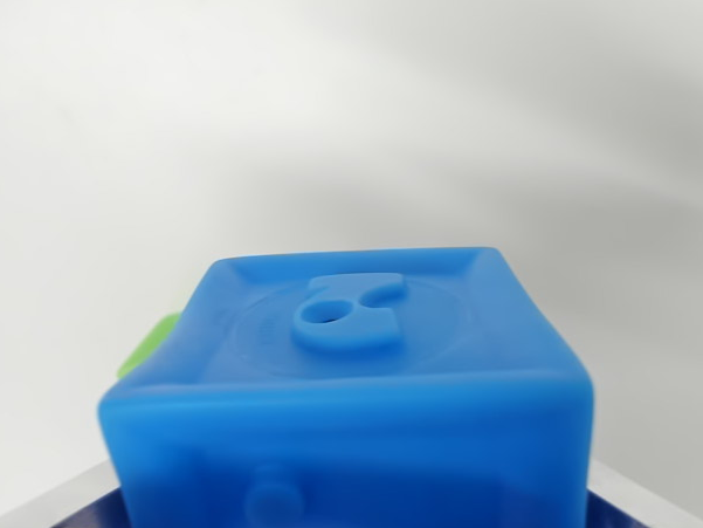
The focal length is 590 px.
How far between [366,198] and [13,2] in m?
0.158

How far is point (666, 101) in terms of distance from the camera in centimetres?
23.8

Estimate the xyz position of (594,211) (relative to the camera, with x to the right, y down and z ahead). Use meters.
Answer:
(0.104, -0.023, 0.252)

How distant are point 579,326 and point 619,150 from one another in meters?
0.079

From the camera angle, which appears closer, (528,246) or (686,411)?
(528,246)

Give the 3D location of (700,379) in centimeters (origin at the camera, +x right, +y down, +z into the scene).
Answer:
(16.3, 5.4, 27.4)

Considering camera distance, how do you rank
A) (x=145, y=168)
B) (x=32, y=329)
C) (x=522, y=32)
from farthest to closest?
(x=32, y=329), (x=145, y=168), (x=522, y=32)

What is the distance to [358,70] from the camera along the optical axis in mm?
239

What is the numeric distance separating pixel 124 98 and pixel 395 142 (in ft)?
0.367

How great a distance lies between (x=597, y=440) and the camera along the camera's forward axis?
28.5 cm

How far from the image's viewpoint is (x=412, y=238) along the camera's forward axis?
0.258 m

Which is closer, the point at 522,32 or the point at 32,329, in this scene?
the point at 522,32

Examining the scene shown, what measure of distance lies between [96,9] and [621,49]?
0.207 metres

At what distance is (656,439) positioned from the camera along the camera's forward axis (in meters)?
0.283

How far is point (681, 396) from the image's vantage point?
0.276m

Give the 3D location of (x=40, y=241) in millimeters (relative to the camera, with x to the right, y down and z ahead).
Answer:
(-135, -10, 264)

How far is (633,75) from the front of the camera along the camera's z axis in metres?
0.236

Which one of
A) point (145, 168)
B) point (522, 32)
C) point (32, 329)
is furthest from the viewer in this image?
point (32, 329)

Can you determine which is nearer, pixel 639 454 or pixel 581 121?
pixel 581 121

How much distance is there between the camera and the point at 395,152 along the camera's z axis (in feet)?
0.812

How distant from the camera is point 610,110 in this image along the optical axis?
24.0cm

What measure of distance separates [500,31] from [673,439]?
0.207 metres

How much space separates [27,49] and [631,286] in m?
0.271
